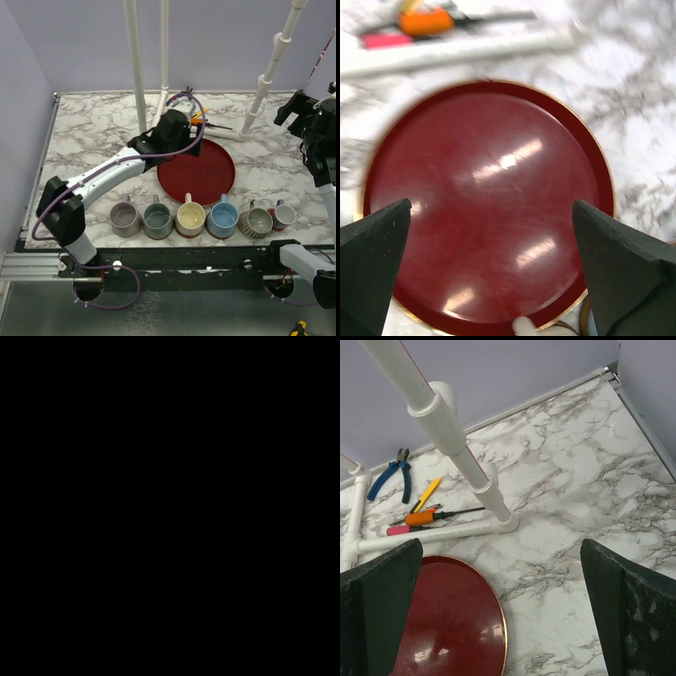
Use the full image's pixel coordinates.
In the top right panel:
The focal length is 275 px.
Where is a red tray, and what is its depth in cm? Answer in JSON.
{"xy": [487, 183], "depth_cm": 34.3}
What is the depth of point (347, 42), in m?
0.336
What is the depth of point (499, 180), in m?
0.347
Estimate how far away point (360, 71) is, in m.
0.313
